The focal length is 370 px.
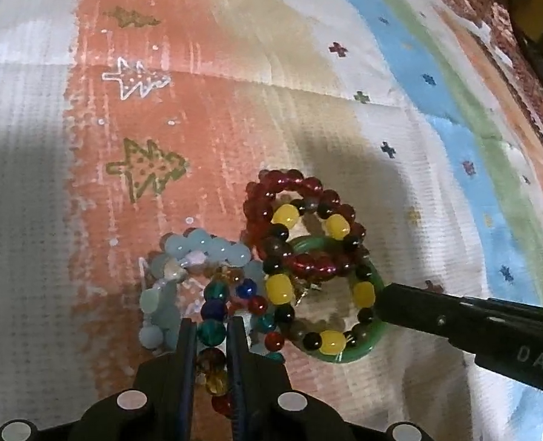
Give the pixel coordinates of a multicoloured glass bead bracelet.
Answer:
(213, 332)

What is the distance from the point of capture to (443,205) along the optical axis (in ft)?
0.976

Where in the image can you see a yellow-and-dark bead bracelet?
(281, 285)

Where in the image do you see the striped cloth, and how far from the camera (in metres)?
[22, 143], 0.157 metres

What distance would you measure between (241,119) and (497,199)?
1.053 feet

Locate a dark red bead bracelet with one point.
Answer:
[281, 189]

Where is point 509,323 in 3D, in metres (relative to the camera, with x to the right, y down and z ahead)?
(0.092, 0.036, 0.117)

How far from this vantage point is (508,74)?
2.561ft

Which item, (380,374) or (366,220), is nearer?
(380,374)

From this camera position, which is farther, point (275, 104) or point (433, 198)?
point (433, 198)

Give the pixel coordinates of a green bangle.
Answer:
[370,345]

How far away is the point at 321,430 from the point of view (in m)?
0.069

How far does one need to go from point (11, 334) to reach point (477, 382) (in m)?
0.292

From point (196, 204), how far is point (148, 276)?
1.87 inches

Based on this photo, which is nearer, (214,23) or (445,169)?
(214,23)

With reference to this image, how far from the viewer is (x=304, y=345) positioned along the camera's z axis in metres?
0.177

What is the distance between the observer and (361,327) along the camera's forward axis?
0.608 ft

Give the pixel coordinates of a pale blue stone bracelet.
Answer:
(204,247)

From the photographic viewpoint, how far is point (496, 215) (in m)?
0.359

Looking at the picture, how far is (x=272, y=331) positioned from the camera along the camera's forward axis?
166 millimetres

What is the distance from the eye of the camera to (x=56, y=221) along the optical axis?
150 millimetres

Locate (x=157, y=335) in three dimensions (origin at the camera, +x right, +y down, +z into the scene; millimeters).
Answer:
(-48, 49, 147)

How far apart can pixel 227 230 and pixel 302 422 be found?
0.429 feet
